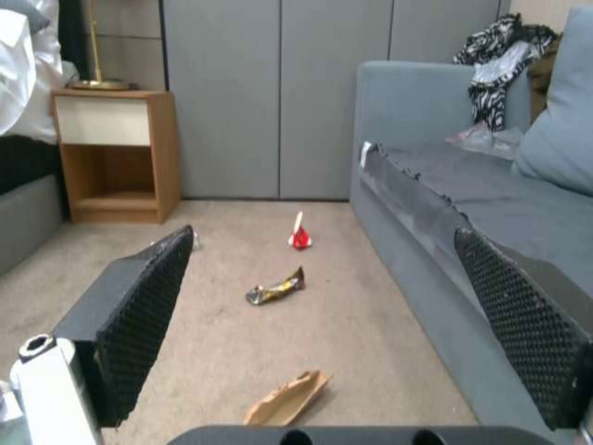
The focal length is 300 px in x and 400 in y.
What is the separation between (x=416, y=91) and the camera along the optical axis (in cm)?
143.2

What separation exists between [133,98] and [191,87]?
360 mm

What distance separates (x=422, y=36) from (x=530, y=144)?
31.40 inches

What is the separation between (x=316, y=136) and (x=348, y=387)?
1149mm

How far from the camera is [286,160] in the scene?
168.1 centimetres

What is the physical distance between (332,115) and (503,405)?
1.284 meters

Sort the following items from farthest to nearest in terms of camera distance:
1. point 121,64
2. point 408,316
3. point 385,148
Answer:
1. point 121,64
2. point 385,148
3. point 408,316

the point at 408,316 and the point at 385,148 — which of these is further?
the point at 385,148

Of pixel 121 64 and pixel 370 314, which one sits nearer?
pixel 370 314

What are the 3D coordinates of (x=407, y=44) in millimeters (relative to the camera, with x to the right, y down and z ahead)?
(566, -677, 1531)

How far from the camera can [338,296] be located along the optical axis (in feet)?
3.204

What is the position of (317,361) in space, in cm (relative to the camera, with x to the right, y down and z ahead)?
(5.0, 26.0, 74.9)

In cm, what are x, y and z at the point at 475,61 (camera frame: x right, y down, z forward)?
(86.1, -57.9, 143.9)

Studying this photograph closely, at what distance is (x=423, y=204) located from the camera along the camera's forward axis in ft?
2.640

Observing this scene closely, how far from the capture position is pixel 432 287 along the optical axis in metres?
0.789

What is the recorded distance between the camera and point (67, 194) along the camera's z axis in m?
1.297

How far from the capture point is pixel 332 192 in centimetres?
174.3

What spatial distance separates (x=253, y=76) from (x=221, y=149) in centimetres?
33.9

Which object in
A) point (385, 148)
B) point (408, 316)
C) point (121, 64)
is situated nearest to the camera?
point (408, 316)

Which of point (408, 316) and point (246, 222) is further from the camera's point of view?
point (246, 222)

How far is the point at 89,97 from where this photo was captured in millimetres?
1224

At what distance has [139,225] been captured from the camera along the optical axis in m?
1.379

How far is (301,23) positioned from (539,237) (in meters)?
1.267
